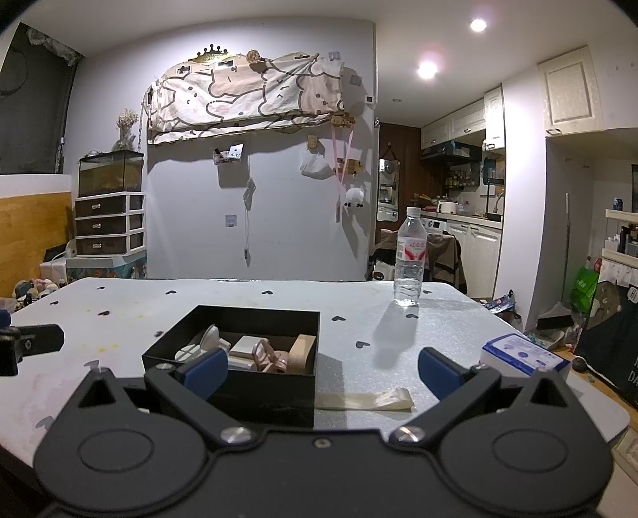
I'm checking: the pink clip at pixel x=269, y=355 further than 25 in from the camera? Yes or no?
No
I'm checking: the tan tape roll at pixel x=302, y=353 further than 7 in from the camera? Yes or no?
Yes
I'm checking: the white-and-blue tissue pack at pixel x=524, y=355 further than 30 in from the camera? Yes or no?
No
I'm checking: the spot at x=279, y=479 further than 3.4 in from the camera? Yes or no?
No
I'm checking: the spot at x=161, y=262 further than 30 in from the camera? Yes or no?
Yes
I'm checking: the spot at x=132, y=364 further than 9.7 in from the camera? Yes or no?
Yes
